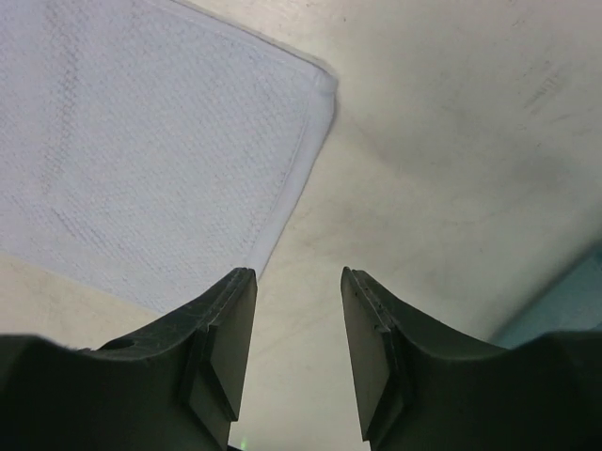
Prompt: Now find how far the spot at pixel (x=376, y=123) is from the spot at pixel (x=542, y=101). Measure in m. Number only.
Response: 0.087

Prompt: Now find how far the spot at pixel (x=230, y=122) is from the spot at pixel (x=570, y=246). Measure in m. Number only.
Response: 0.230

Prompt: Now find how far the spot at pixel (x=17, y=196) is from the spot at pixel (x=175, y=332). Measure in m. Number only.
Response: 0.263

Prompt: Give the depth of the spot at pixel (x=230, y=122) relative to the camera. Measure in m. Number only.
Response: 0.221

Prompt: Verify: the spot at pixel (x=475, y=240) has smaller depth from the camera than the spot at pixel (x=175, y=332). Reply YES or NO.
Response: NO

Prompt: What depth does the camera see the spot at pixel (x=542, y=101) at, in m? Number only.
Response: 0.194

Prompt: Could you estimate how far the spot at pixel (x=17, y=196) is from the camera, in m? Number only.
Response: 0.268

